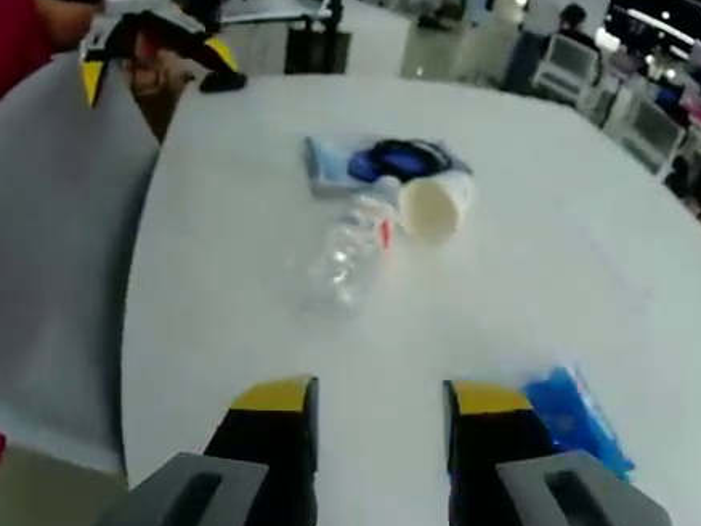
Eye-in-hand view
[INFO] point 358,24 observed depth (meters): 1.699
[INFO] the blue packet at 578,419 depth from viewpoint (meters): 0.196
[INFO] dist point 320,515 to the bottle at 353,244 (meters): 0.203
